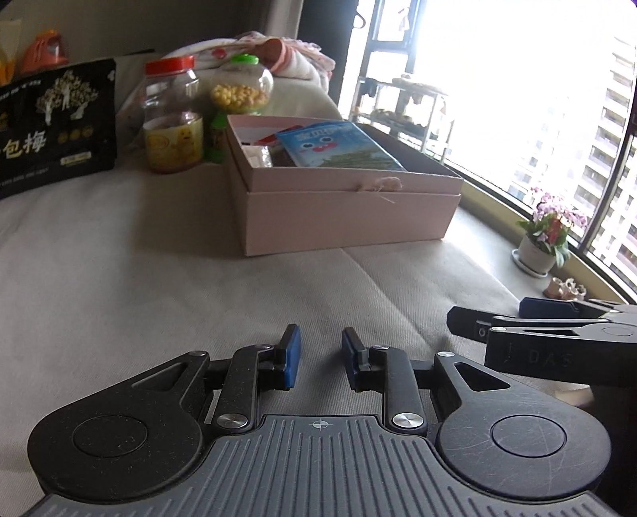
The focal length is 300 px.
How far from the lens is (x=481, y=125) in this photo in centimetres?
201.6

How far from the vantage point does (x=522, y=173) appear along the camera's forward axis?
1858 mm

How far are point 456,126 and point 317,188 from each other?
98.31 inches

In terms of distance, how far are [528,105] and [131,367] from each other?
262.2 centimetres

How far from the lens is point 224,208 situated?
27.2 cm

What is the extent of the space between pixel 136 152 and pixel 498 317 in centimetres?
47.4

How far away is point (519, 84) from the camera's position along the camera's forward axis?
1.621 m

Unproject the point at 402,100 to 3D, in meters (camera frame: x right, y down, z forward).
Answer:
(0.766, -1.495, 2.382)

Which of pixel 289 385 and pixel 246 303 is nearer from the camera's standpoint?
pixel 289 385

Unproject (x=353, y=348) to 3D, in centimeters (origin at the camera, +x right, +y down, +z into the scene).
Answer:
(1.4, 3.5, 11.7)

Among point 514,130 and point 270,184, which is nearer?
point 270,184

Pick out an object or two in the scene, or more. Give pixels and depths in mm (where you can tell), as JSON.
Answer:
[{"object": "pink box", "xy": [342, 207], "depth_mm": 220}, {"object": "blue snack packet", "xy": [339, 144], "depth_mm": 274}, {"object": "black pouch", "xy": [55, 123]}, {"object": "green-capped jar", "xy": [241, 85], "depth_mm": 327}, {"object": "red-lidded jar", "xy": [171, 115], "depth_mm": 304}]

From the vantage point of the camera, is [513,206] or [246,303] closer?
[246,303]

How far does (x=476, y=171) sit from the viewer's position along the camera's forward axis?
7.079ft

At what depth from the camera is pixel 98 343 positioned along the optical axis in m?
0.133

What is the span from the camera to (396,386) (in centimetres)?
7.7

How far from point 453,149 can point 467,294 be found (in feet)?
8.094

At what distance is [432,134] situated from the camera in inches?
80.97
